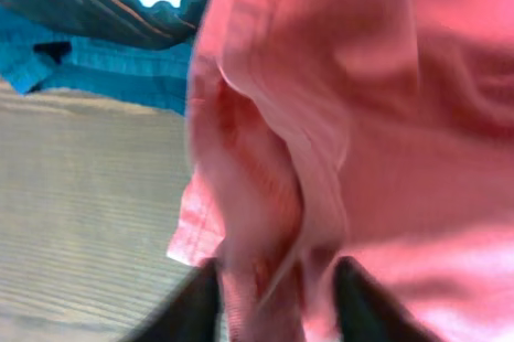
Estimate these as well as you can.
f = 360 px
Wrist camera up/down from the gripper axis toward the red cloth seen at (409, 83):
up
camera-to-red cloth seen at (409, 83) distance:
0.186 metres
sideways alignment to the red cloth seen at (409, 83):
0.069 metres right
